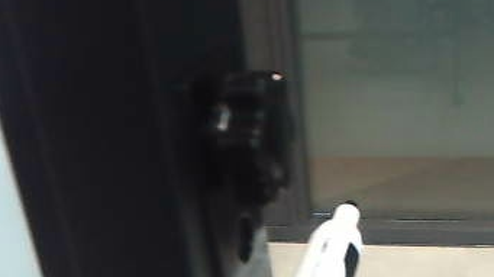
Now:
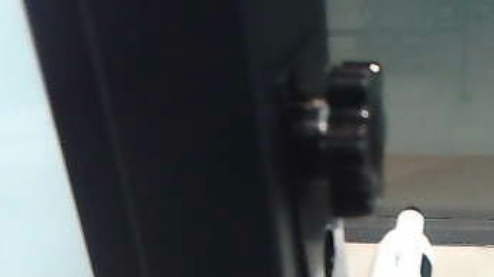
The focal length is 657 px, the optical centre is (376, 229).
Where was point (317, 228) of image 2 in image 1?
[229, 216]
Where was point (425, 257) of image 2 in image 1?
[351, 245]
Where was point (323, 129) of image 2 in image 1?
[223, 130]
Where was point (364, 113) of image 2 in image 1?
[259, 116]
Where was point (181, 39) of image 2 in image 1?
[93, 57]
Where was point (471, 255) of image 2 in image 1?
[461, 254]
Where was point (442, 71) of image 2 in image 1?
[433, 72]
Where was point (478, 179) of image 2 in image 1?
[469, 178]
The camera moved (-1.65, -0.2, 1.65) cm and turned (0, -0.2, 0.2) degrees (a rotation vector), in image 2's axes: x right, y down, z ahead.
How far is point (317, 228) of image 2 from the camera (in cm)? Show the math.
Match in image 1: (229, 216)
Lens distortion: small
Corrected for the turn = (229, 216) rotated by (0, 0.2, -0.2) degrees = (231, 217)
Shift in x = 231 - 317 = -86 px
Pixels from centre = 231 - 376 = -145 px
Depth = (focal length · move right - pixels from centre · move ahead) / shift = (657 · (-1.65) - (-145) · 1.65) / (-86) = (-1084.05 - (-239.25)) / (-86) = -844.8 / (-86) = 9.8 cm
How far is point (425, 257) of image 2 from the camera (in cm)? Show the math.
Match in image 1: (351, 245)
Lens distortion: small
Corrected for the turn = (351, 245) rotated by (0, 0.2, -0.2) degrees = (353, 245)
Shift in x = 353 - 425 = -72 px
Pixels from centre = 353 - 376 = -23 px
Depth = (focal length · move right - pixels from centre · move ahead) / shift = (657 · (-1.65) - (-23) · 1.65) / (-72) = (-1084.05 - (-37.95)) / (-72) = -1046.1 / (-72) = 14.5 cm
